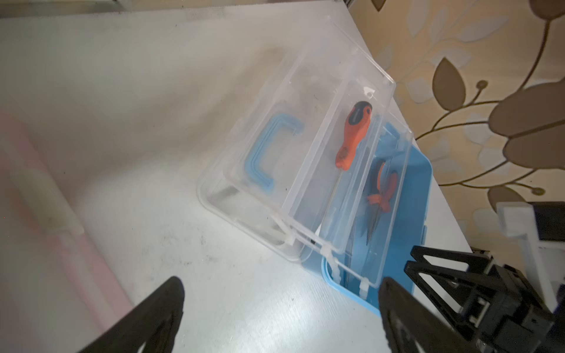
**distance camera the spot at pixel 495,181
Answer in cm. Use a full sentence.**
The distance from the camera to the spot at pixel 495,181 is 46.5 cm.

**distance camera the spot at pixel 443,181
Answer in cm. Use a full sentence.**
The distance from the camera to the spot at pixel 443,181 is 54.6 cm.

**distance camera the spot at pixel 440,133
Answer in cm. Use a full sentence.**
The distance from the camera to the spot at pixel 440,133 is 51.6 cm.

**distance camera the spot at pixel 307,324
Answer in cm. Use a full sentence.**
The distance from the camera to the spot at pixel 307,324 is 28.6 cm.

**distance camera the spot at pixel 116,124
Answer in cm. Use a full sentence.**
The distance from the camera to the spot at pixel 116,124 is 24.1 cm.

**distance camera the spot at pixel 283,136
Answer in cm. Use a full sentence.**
The distance from the camera to the spot at pixel 283,136 is 33.8 cm.

